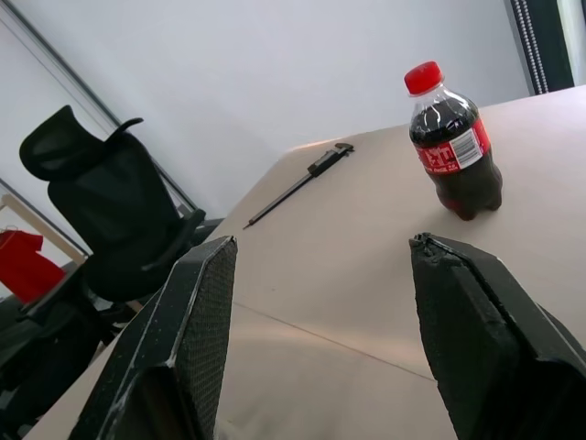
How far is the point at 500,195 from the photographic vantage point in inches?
13.22

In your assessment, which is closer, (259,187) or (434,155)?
(434,155)

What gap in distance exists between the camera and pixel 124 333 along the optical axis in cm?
6.2

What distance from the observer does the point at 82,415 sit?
5.2 cm

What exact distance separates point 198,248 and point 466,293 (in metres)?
0.059

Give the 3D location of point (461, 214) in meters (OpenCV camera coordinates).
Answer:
(0.170, -0.005, 0.355)

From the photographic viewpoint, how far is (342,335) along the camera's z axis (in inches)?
13.62

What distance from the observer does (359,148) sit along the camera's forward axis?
0.634 m

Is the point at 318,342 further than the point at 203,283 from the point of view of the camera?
Yes

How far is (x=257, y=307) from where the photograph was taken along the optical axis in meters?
0.453

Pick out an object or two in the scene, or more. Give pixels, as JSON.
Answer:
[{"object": "black office chair", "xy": [102, 211]}]

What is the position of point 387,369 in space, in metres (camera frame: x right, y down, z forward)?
(0.080, 0.122, 0.292)

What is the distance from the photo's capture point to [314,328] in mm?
373

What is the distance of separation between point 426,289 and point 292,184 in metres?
0.592

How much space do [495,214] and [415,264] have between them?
0.299 metres

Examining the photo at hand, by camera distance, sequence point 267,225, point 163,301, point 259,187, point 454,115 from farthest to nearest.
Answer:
point 259,187 > point 267,225 > point 454,115 > point 163,301

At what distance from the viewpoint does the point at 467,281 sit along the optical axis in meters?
0.070
